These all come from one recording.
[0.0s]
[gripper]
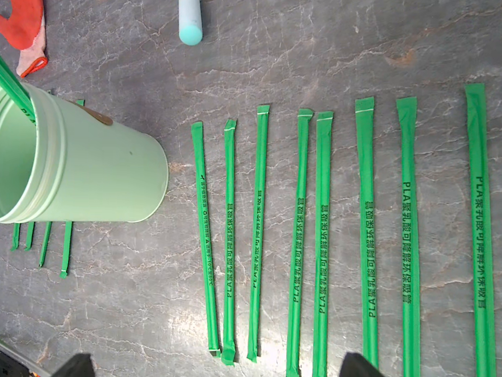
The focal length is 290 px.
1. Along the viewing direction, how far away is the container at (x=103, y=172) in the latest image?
24.3cm
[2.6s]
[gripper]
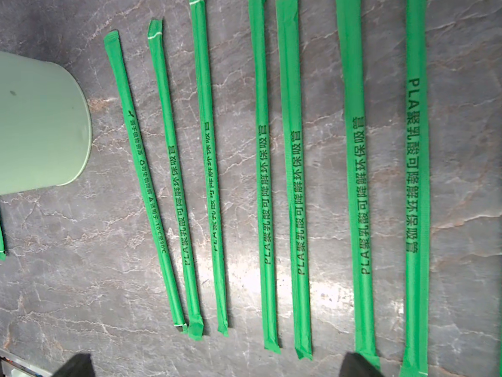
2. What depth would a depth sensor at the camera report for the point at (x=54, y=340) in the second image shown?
30.3cm
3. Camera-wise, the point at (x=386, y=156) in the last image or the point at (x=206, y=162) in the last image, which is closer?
the point at (x=386, y=156) in the last image
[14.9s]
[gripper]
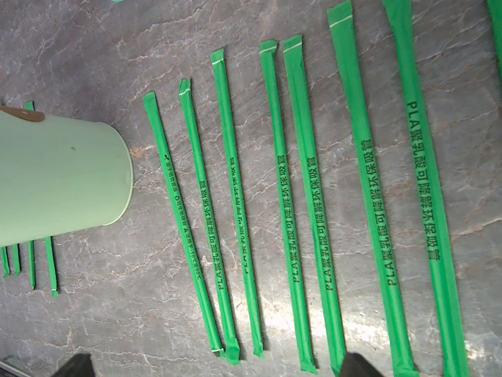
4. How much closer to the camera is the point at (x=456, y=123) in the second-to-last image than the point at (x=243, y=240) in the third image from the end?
12.6cm
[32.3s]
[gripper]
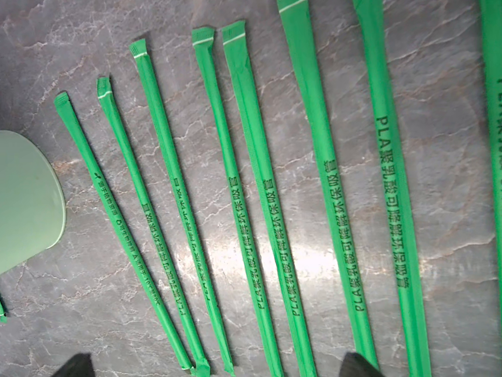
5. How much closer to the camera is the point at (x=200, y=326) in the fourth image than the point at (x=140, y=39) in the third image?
4.4cm
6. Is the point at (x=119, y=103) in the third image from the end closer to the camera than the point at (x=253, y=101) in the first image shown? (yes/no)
yes
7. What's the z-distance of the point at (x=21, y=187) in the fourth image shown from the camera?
19.6cm
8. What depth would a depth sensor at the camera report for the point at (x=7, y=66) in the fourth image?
20.6cm
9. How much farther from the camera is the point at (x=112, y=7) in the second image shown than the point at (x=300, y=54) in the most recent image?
6.3cm
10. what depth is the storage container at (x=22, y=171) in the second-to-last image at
18.7cm
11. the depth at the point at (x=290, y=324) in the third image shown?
22.9cm
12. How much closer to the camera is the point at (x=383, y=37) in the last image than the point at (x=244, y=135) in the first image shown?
16.0cm
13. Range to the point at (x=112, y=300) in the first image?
34.3cm
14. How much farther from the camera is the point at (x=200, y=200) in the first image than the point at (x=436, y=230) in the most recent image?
14.6cm
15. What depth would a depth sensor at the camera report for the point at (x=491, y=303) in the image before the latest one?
18.4cm
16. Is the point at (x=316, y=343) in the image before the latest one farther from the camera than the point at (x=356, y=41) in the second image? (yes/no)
yes
